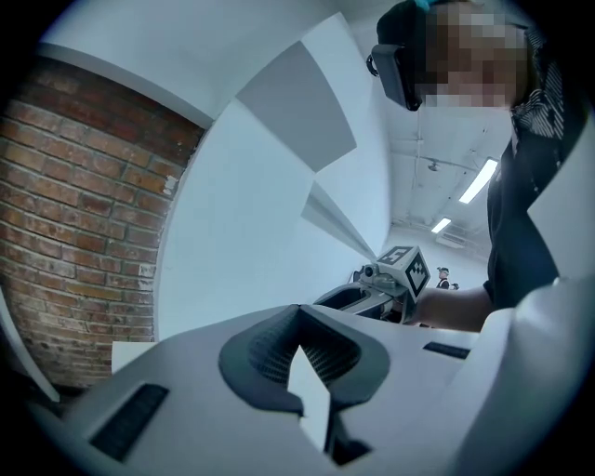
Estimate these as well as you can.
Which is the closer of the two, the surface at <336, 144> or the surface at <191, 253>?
surface at <191, 253>
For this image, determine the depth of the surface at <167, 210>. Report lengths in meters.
0.322
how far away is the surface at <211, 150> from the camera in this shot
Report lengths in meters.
0.243
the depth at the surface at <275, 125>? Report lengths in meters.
0.322
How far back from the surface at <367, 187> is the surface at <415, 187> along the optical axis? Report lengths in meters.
1.242
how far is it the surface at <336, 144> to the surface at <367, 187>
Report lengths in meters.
0.954
